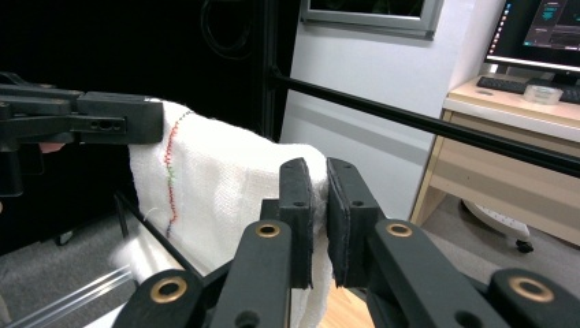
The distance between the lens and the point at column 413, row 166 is one hundred thirty centimetres.
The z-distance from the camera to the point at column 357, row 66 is one hundred thirty-one centimetres.
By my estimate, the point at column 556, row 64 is one hundred nineteen centimetres from the camera.
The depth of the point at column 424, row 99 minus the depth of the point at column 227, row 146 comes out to one hundred two centimetres.
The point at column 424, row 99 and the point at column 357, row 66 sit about thirty-two centimetres from each other.
